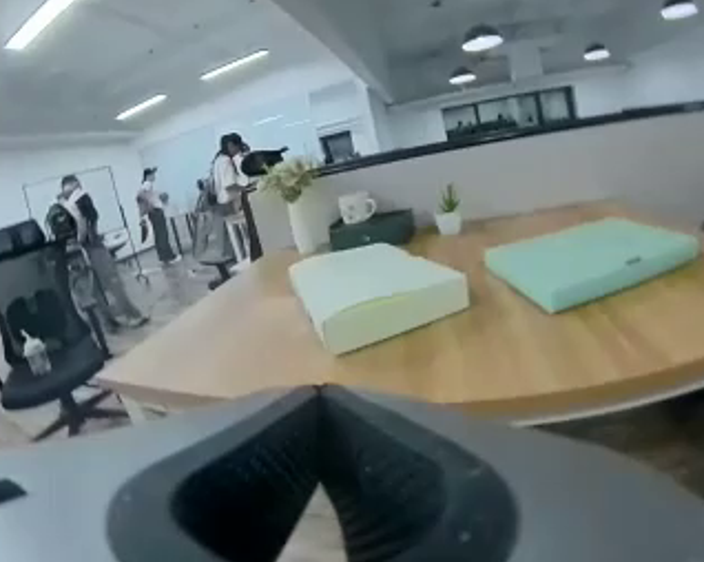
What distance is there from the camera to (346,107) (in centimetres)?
486.6

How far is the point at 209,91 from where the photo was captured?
483.6 centimetres

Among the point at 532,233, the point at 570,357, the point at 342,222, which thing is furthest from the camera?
the point at 342,222

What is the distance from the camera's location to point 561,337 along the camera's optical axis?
40.8 cm

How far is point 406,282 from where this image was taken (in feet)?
1.73

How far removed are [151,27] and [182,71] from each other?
1290 mm

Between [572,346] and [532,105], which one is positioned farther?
[532,105]

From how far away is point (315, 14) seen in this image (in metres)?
1.96

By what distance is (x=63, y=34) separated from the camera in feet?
7.90

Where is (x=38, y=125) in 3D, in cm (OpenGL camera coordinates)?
(-466.9, 214.6, -337.4)

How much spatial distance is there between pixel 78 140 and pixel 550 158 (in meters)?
6.12

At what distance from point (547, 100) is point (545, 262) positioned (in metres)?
6.28

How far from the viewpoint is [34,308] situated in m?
1.32

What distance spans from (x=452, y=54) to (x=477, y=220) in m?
5.75

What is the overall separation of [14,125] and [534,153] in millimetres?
5994

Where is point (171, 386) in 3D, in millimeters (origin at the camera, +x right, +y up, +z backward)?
(-275, -172, -478)

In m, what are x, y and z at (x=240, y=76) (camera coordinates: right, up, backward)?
(-1.883, 3.449, -4.779)

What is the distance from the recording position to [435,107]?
17.431 ft

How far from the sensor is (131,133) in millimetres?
4818

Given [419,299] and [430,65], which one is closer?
[419,299]

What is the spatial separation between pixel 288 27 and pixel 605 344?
17.878ft

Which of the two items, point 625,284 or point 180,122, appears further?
point 180,122

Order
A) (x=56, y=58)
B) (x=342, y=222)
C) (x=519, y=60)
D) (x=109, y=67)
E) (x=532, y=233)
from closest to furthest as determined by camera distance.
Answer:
(x=532, y=233), (x=342, y=222), (x=56, y=58), (x=109, y=67), (x=519, y=60)
